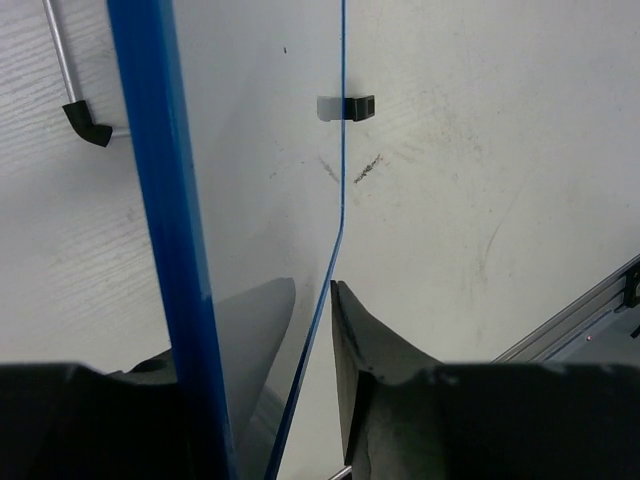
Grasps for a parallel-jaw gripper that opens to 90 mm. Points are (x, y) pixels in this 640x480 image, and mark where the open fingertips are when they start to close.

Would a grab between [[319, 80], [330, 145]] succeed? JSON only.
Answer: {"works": false, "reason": "misses"}

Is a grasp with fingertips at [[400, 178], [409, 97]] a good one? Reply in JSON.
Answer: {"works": false, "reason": "misses"}

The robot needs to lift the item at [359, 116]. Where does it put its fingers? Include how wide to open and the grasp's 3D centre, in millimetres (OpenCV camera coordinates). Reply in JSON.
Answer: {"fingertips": [[352, 78], [355, 133]], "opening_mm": 35, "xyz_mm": [24, -91, 260]}

